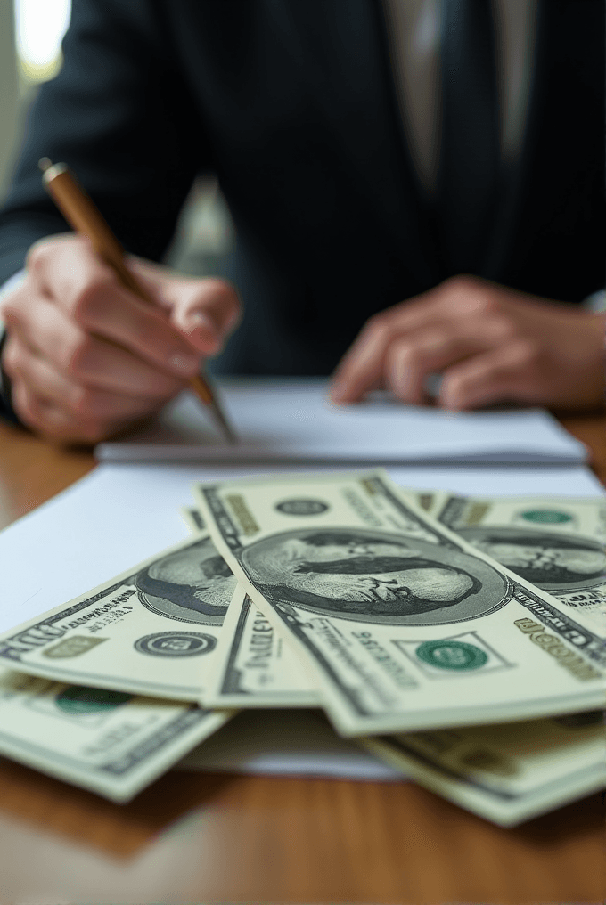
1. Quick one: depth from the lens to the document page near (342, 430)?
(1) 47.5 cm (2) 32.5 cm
(1)
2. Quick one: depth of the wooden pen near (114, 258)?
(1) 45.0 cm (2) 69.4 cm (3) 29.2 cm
(1)
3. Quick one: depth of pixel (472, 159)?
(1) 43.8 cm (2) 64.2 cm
(2)
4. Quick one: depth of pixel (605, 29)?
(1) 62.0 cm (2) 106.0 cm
(1)
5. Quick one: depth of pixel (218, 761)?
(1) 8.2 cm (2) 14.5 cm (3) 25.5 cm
(3)
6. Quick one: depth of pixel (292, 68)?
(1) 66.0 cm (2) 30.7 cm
(1)
